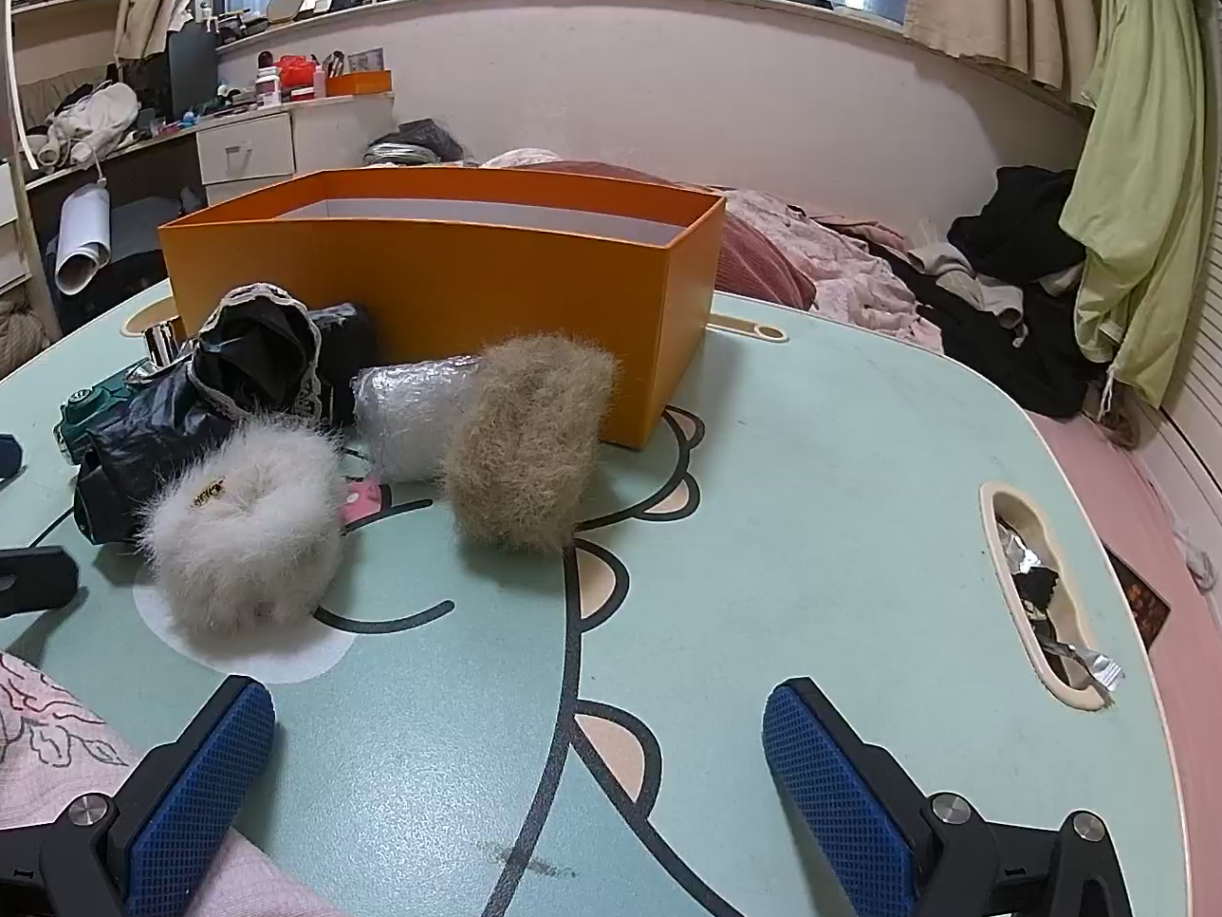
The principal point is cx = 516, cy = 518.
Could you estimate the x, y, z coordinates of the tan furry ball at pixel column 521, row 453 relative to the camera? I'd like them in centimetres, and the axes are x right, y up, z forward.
-0.1, 1.6, 13.4

